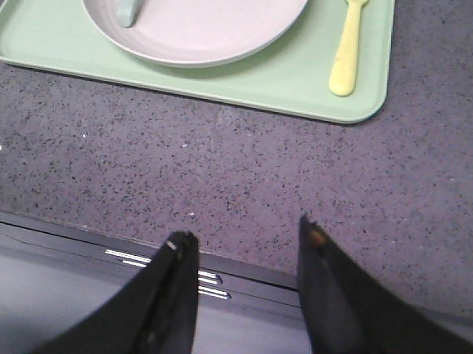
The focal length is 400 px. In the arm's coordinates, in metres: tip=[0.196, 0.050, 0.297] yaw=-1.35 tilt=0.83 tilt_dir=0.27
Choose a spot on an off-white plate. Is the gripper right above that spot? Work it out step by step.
Off-white plate: at (209, 14)
Going straight down, the gripper lands at: (262, 316)
Gap right in the picture ≈ -0.041 m
Gap up in the picture ≈ 0.277 m
Picture right, in the arm's axes = (cos(yaw), sin(yaw)) = (cos(-1.35), sin(-1.35)) = (0.219, -0.976)
Picture up, in the arm's axes = (-sin(yaw), cos(yaw)) = (0.976, 0.219)
Move = gap right × picture right + gap up × picture up = -0.041 × (0.219, -0.976) + 0.277 × (0.976, 0.219) = (0.261, 0.101) m
Target = tip + move = (0.196, 0.050) + (0.261, 0.101) = (0.457, 0.151) m
Length of the move = √(0.261² + 0.101²) = 0.280 m
Lined up (within 0.02 m)? 0.280 ≥ 0.02, so no
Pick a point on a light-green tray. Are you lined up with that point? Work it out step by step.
Light-green tray: at (41, 29)
Going straight down, the gripper lands at: (262, 316)
Gap right in the picture ≈ -0.207 m
Gap up in the picture ≈ 0.266 m
Picture right, in the arm's axes = (cos(yaw), sin(yaw)) = (cos(-1.35), sin(-1.35)) = (0.219, -0.976)
Picture up, in the arm's axes = (-sin(yaw), cos(yaw)) = (0.976, 0.219)
Move = gap right × picture right + gap up × picture up = -0.207 × (0.219, -0.976) + 0.266 × (0.976, 0.219) = (0.214, 0.260) m
Target = tip + move = (0.196, 0.050) + (0.214, 0.260) = (0.410, 0.310) m
Length of the move = √(0.214² + 0.260²) = 0.337 m
Lined up (within 0.02 m)? 0.337 ≥ 0.02, so no
